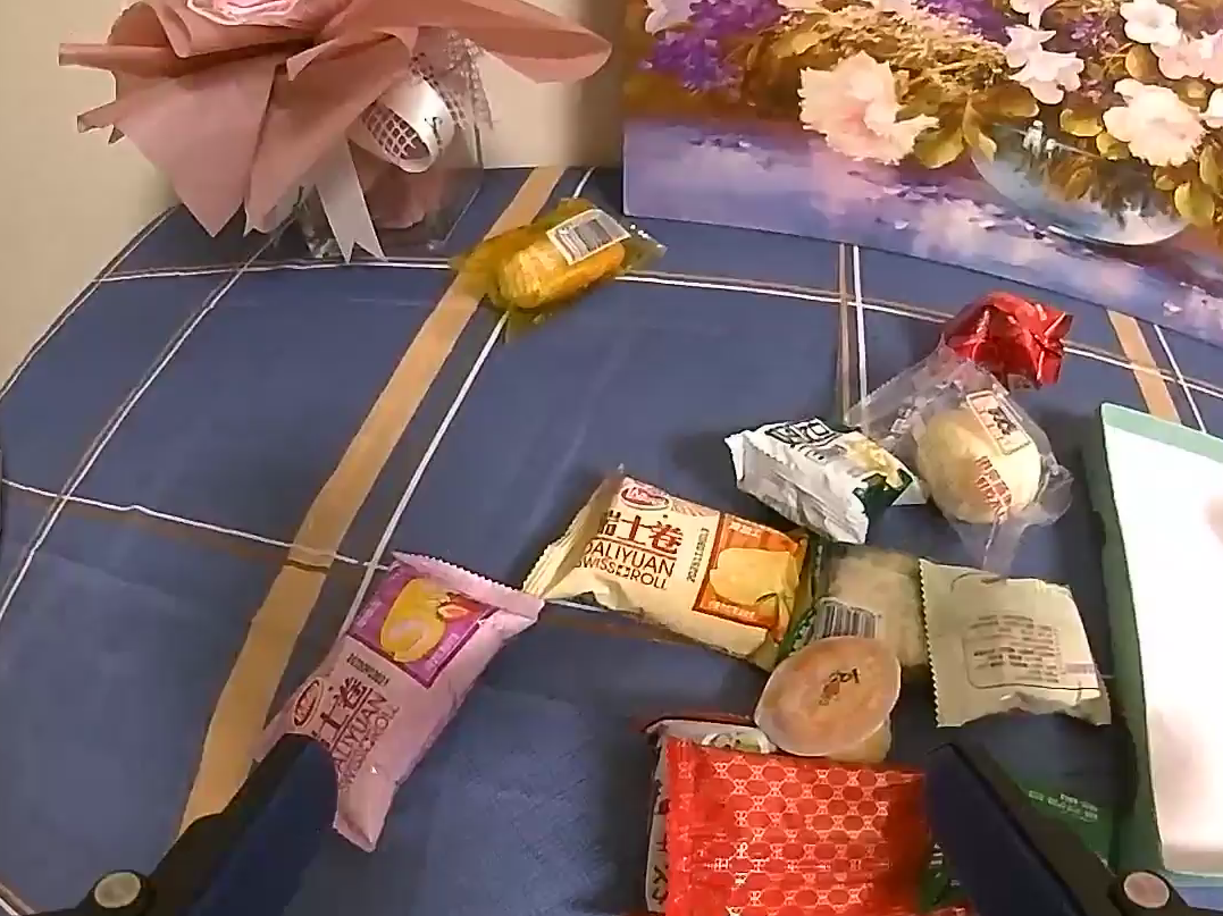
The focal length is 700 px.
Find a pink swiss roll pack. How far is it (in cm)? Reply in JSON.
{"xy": [392, 682], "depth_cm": 21.5}
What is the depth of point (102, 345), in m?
0.406
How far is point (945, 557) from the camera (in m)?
0.277
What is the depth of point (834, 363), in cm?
34.9
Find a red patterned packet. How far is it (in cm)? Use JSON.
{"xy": [789, 835], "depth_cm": 18.6}
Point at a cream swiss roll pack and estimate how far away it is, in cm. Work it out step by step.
Pixel: (687, 574)
Endpoints: (565, 531), (803, 604)
Size in the image = √((803 − 565)² + (604 − 531)²) = 249 px
Real size ≈ 9.1 cm
Depth = focal length × real size ÷ size in the image = 700 × 9.1 ÷ 249 = 25.6 cm
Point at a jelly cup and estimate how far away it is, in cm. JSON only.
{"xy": [831, 696], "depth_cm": 21.0}
